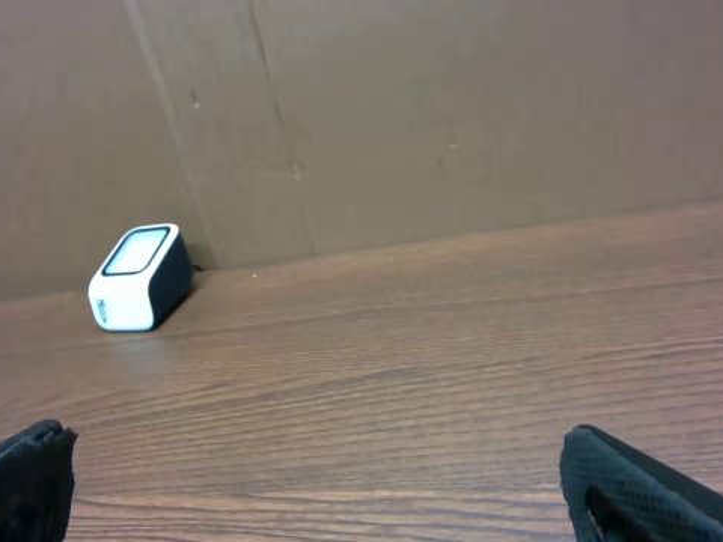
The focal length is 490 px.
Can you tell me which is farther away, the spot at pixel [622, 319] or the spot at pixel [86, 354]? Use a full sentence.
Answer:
Comparing the spot at pixel [622, 319] with the spot at pixel [86, 354], the object at greater depth is the spot at pixel [86, 354].
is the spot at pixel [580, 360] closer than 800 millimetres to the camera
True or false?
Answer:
true
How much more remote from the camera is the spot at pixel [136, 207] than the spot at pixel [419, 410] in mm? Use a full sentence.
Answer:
The spot at pixel [136, 207] is farther from the camera than the spot at pixel [419, 410] by 297 millimetres.
